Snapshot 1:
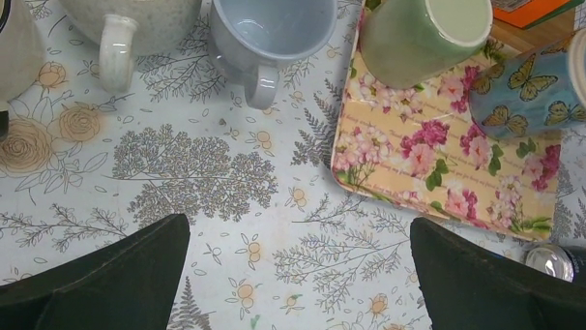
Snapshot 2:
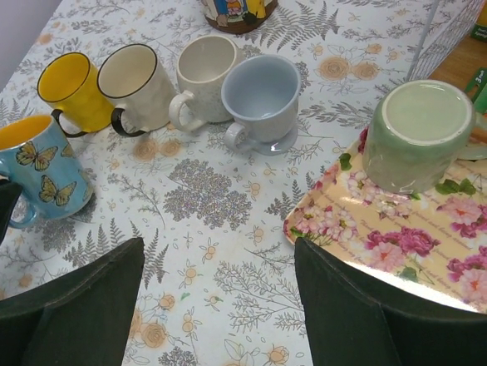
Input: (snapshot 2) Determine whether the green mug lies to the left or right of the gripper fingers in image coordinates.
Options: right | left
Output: right
